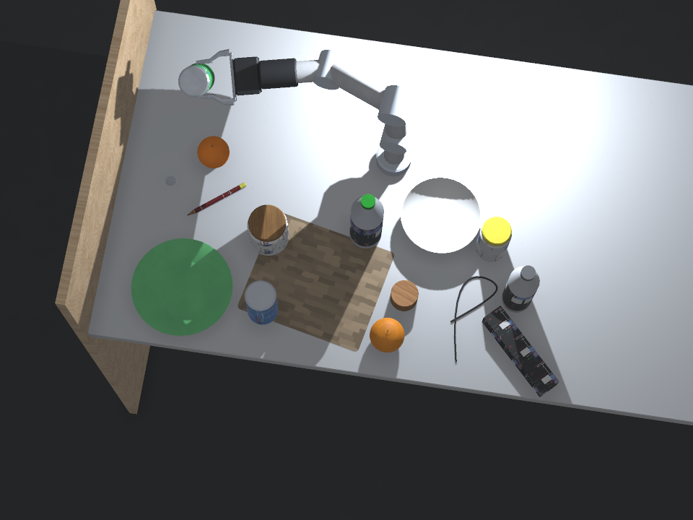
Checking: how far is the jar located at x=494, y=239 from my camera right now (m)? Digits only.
3.02
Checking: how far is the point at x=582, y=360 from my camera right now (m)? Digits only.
3.07
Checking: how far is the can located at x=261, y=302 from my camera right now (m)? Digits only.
2.97
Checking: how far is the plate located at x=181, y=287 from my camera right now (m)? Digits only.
3.10
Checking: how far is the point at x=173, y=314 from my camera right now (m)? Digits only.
3.08
